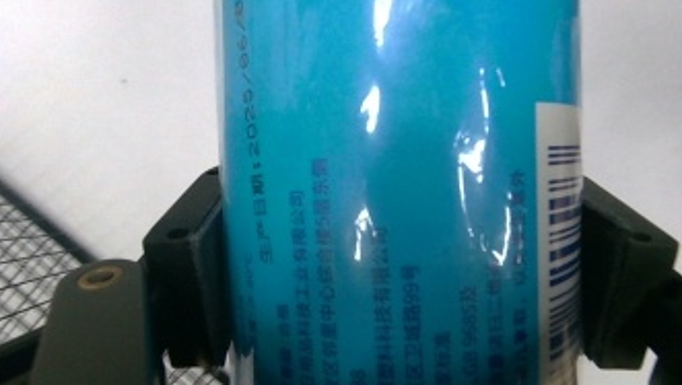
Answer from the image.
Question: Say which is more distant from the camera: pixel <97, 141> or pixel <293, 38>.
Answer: Pixel <97, 141>.

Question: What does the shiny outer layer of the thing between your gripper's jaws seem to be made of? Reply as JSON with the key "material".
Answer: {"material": "plastic"}

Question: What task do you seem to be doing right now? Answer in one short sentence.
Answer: I seem to be holding a packaged item in my gripper.

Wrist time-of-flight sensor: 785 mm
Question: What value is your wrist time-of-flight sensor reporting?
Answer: 785 mm

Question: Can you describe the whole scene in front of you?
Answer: A blue item in a glossy wrapper, printed with Chinese text and a barcode, sits between two dark gripper jaws. Behind it is a plain, pale surface, with a dark wire mesh visible at the lower left.

